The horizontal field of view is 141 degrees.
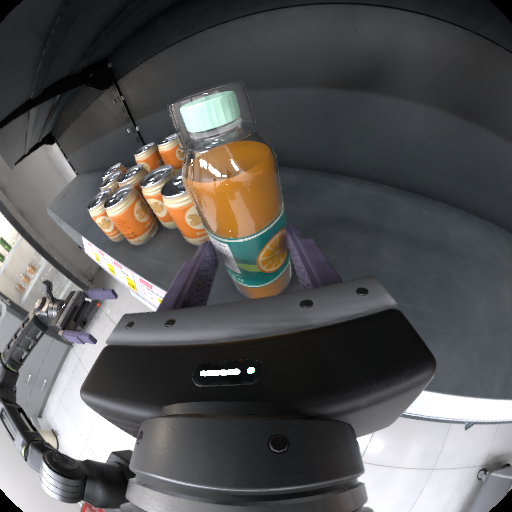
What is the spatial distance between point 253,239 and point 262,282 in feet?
0.19

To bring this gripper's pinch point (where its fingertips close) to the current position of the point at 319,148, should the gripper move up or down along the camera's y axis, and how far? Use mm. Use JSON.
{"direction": "up", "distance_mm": 177}

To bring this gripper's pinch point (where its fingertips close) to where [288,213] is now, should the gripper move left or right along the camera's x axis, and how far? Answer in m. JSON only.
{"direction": "right", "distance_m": 0.052}

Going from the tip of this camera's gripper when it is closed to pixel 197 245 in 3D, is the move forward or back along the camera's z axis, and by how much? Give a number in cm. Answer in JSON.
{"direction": "forward", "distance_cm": 11.0}

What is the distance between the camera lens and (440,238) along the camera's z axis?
0.22 m

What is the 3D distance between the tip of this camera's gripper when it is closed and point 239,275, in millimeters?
29

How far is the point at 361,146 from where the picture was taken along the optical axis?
0.28 meters

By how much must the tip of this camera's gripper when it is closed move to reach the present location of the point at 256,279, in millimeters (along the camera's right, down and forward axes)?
(5, 30, -1)

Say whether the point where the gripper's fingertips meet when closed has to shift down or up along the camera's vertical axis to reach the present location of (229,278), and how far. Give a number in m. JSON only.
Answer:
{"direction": "down", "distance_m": 0.037}

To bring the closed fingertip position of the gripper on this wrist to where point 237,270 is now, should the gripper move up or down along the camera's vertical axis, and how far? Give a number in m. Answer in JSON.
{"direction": "down", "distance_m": 0.022}

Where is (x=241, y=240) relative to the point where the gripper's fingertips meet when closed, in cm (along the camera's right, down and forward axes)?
(-0.5, -0.1, -4.2)

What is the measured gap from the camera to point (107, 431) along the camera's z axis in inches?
37.36

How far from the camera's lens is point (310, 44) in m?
0.17

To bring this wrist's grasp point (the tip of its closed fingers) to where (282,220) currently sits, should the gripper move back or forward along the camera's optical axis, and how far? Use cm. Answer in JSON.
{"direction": "back", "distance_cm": 2.8}

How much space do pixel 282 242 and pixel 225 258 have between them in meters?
0.05

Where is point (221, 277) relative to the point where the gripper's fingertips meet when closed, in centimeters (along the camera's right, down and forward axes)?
(-3.8, 3.6, 6.9)

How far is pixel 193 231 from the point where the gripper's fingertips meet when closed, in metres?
0.12

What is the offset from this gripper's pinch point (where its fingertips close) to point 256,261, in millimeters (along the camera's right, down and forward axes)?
(5, 14, -21)

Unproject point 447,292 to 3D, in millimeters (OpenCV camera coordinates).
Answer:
(233, 44, 175)

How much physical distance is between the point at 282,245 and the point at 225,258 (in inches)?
1.92
